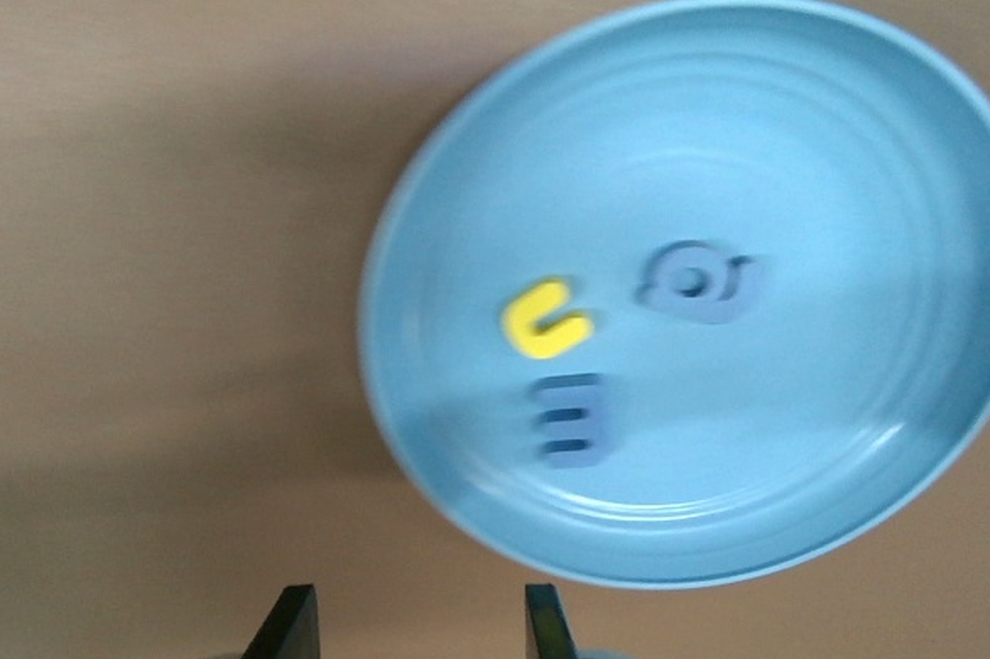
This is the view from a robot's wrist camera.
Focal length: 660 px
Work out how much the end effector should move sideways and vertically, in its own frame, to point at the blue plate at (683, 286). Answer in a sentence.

The in-plane displacement from the gripper axis to the blue plate at (683, 286) amounts to 8 cm to the right and 8 cm up.

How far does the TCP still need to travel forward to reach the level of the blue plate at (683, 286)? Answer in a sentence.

Along the gripper's pointing direction, the blue plate at (683, 286) lies ahead of the fingertips by 5 cm.

